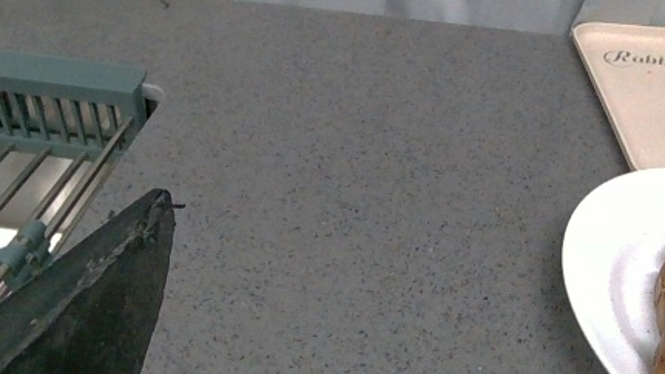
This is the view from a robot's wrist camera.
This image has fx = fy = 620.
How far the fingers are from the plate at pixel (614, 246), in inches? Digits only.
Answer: 12.9
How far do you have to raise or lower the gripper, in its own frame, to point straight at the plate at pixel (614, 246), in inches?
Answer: down 8.0
